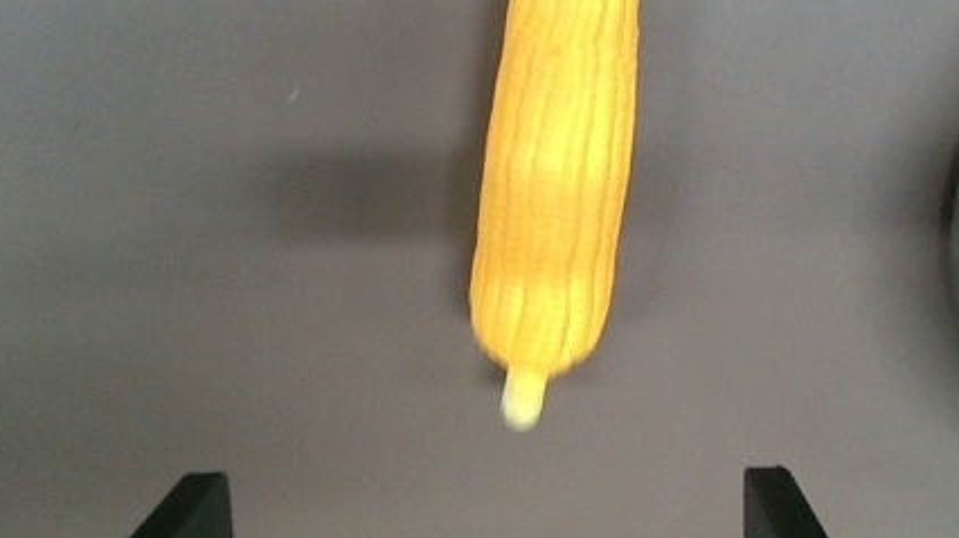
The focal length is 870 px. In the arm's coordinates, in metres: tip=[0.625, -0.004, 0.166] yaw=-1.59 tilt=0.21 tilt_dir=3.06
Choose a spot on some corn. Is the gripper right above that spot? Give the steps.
Corn: pixel (566, 95)
Going straight down, the gripper lands at: (515, 222)
Error right in the picture ≈ 0.017 m
Error up in the picture ≈ 0.042 m
Picture right, in the arm's axes = (cos(yaw), sin(yaw)) = (cos(-1.59), sin(-1.59)) = (-0.019, -1.000)
Picture up, in the arm's axes = (-sin(yaw), cos(yaw)) = (1.000, -0.019)
Move = error right × picture right + error up × picture up = 0.017 × (-0.019, -1.000) + 0.042 × (1.000, -0.019) = (0.042, -0.018) m
Target = tip + move = (0.625, -0.004) + (0.042, -0.018) = (0.667, -0.022) m
Distance to move = √(0.042² + (-0.018)²) = 0.046 m
Lined up (within 0.02 m)? 0.046 ≥ 0.02, so no
